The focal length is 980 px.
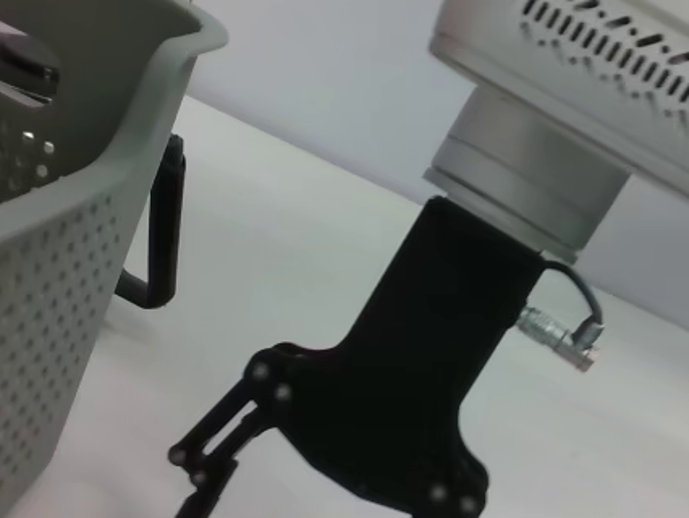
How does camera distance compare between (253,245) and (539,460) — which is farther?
(253,245)

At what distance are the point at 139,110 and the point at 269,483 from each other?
0.216m

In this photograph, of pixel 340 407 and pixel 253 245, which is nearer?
pixel 340 407

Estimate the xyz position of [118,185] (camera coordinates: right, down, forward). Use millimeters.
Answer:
(-65, -21, 286)

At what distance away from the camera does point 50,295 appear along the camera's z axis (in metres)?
0.298

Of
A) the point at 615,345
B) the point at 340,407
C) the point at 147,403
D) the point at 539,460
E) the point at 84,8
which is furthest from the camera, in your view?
the point at 615,345

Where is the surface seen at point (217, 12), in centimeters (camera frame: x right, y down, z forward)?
(-12.2, -23.7, 95.5)

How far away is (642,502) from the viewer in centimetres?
57.4

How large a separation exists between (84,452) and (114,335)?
102 mm

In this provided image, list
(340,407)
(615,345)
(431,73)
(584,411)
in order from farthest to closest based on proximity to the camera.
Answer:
1. (431,73)
2. (615,345)
3. (584,411)
4. (340,407)

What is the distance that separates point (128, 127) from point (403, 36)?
0.645m

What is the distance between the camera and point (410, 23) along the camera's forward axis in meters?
0.904

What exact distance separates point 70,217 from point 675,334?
698 mm

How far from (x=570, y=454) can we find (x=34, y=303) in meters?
0.393

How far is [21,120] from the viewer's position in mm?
395

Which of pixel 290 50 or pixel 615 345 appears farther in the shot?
pixel 290 50

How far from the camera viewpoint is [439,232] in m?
0.285

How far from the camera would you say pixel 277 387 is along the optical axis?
304 mm

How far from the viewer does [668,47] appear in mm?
233

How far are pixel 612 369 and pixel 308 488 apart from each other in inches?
14.00

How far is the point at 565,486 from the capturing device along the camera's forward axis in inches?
21.86

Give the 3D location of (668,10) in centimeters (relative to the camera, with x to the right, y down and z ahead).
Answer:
(7.5, -5.8, 23.2)

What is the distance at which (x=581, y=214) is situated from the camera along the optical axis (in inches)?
11.10
